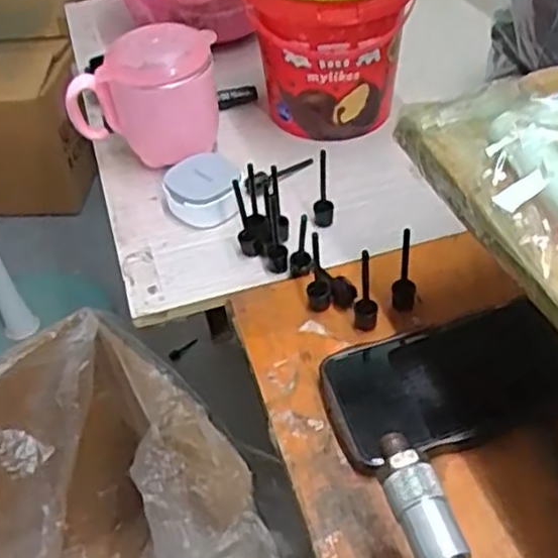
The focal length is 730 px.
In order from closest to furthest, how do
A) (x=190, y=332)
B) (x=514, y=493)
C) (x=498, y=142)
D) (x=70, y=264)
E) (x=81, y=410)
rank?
(x=498, y=142), (x=514, y=493), (x=81, y=410), (x=190, y=332), (x=70, y=264)

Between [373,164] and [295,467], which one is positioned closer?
[295,467]

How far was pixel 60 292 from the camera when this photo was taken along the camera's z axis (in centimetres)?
161.5

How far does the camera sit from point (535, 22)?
49.9 centimetres

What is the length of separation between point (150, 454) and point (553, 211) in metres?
0.547

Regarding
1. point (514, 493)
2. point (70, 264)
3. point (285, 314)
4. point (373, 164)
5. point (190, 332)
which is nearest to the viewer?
point (514, 493)

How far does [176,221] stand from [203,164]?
0.046 metres

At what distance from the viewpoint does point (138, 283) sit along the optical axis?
0.506 meters

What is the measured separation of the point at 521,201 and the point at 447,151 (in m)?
0.054

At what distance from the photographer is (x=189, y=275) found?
516 millimetres

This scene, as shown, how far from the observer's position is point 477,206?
337mm

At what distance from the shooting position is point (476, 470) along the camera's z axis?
0.385 m

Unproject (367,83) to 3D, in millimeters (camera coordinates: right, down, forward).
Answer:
(70, -154, 567)

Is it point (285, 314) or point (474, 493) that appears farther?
point (285, 314)

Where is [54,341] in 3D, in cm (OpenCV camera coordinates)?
(-24.6, 6.9, 82.2)

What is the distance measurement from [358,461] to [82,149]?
4.231 ft

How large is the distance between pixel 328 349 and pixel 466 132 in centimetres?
15.9

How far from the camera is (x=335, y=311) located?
469 millimetres

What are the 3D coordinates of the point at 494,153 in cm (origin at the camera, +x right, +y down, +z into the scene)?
(10.4, -6.1, 34.5)

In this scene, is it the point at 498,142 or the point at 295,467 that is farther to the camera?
the point at 295,467

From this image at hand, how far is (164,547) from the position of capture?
0.720 meters

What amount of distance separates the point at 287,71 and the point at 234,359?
2.892 feet

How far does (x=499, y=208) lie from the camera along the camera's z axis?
33.0 cm
